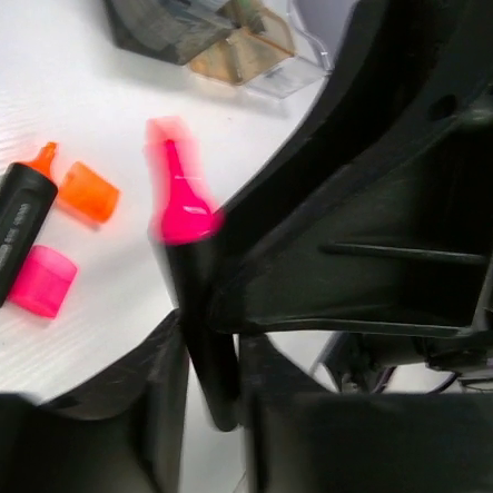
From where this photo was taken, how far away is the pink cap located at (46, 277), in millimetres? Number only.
221
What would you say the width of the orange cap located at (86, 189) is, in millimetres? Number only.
32
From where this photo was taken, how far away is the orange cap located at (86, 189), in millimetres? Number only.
253
